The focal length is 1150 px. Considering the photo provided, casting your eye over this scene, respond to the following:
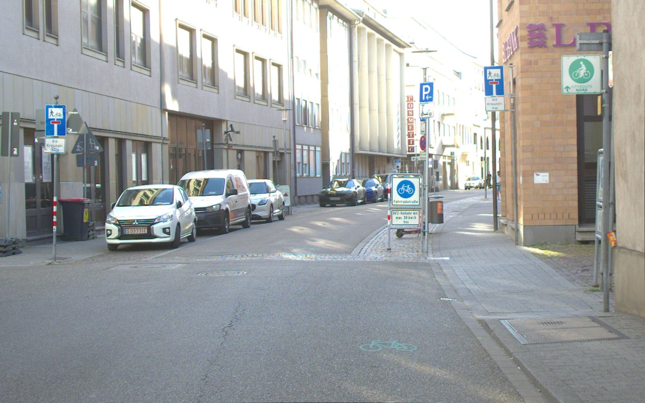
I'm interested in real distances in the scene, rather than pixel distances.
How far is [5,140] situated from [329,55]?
41745mm

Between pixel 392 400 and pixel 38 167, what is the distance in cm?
2046

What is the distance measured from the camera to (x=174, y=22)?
39.4m

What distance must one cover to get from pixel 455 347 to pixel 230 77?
3683 cm

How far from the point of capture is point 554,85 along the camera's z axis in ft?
77.2

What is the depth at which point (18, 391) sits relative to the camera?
862 cm

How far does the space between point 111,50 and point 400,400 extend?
26.5m

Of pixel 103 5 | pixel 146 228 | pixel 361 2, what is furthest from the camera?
pixel 361 2

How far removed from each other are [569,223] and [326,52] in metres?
41.8

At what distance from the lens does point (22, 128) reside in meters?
24.7

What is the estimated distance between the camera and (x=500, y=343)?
10.7 metres

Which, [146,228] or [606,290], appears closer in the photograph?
[606,290]

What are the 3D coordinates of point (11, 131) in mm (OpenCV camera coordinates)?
(-6754, -1426, 25167)

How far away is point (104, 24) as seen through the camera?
108 feet

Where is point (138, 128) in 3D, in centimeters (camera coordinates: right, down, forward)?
(-554, -208, 3500)

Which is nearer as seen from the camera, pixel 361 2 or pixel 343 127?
pixel 343 127

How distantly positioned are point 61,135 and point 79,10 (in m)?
7.53

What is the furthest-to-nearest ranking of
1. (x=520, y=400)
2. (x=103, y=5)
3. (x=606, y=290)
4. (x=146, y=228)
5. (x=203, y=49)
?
(x=203, y=49) → (x=103, y=5) → (x=146, y=228) → (x=606, y=290) → (x=520, y=400)

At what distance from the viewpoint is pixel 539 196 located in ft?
77.5

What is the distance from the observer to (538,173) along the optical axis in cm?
2361

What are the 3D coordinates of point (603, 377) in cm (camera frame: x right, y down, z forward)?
(208, 132, 846)

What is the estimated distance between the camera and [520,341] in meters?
10.5

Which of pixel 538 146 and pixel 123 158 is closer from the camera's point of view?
pixel 538 146
